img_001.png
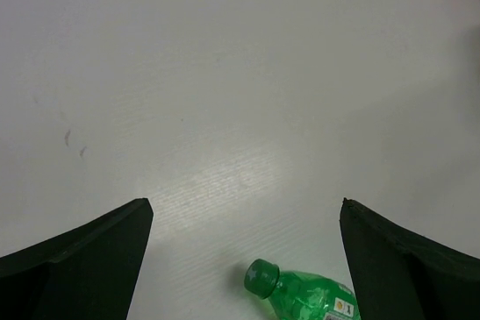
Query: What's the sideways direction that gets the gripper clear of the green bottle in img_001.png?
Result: left
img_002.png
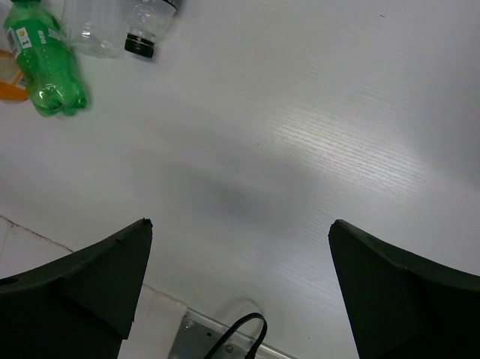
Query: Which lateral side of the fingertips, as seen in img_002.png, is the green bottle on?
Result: left
